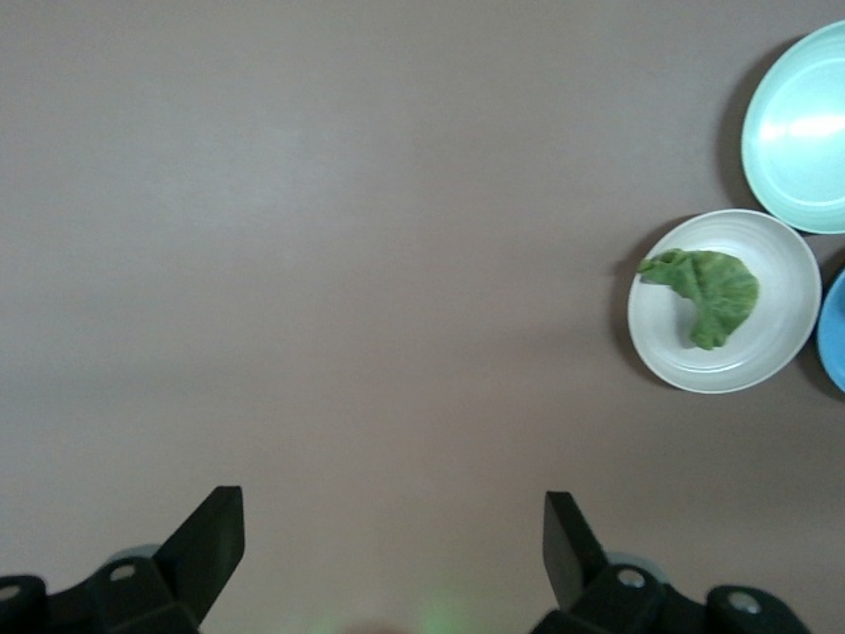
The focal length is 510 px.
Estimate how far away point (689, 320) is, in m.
0.56
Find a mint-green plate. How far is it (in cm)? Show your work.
Pixel: (804, 131)
Opposite edges: (792, 45), (792, 226)
Size in the image = 226 - 45 = 181 px
True size ~ 17.0 cm
Distance = focal length * true size / size in the image = 510 * 17.0 / 181 = 47.9 cm
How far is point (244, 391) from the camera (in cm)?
60.8
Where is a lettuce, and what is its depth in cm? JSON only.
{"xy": [707, 293], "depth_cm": 54.1}
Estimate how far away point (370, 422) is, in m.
0.61
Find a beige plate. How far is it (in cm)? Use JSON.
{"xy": [779, 346], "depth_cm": 55.4}
